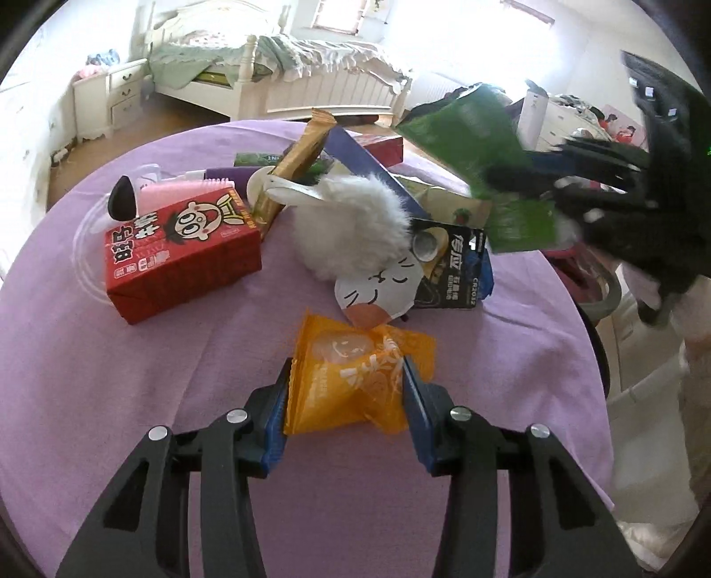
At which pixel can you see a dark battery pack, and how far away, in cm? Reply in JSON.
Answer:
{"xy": [453, 275], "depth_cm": 17.2}

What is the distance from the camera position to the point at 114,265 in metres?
0.097

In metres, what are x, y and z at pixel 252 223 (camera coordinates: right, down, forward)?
(-0.051, -0.039, 0.134)

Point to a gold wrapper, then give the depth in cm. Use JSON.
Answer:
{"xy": [297, 169], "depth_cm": 16.0}

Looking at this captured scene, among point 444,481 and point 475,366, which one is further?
point 475,366

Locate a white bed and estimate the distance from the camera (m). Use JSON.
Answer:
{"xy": [284, 71], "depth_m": 1.078}

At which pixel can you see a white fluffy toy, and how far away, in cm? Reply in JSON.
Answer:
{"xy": [351, 226], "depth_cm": 14.3}

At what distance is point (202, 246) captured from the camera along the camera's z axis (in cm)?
11.8

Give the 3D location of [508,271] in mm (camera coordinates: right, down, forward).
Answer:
(154, -26, 236)

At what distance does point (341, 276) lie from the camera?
0.520 ft

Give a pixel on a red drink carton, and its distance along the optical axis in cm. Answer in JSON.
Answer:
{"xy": [177, 258], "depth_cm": 11.1}

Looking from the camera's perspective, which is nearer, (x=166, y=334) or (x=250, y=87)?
(x=166, y=334)

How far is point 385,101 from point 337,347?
8.828ft

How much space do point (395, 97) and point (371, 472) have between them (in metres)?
2.853

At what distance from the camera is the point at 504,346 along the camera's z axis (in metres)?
0.175

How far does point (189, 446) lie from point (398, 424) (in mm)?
81

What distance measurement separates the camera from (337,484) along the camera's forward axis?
0.099 metres

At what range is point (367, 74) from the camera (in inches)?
62.00

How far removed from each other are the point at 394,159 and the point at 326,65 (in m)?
1.604

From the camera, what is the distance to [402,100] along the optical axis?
7.239 ft

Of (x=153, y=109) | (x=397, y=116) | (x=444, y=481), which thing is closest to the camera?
(x=444, y=481)

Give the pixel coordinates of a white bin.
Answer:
[649, 427]

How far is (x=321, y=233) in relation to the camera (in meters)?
0.147
